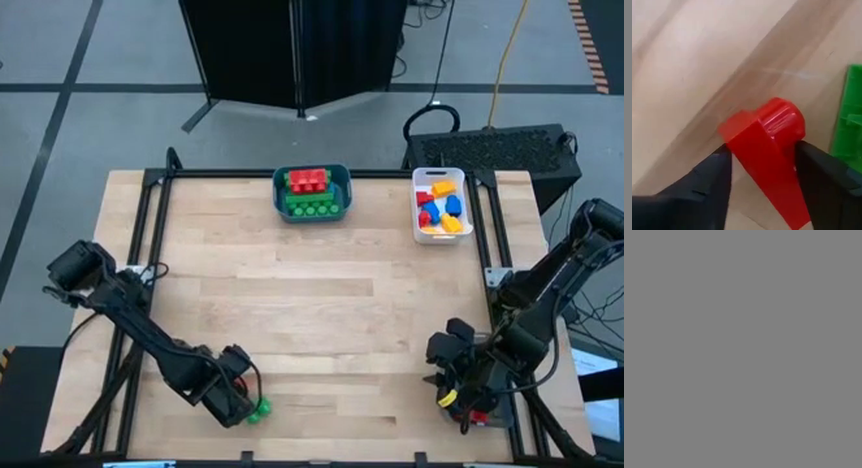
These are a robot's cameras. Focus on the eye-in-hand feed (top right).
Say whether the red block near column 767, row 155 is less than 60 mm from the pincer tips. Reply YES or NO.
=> YES
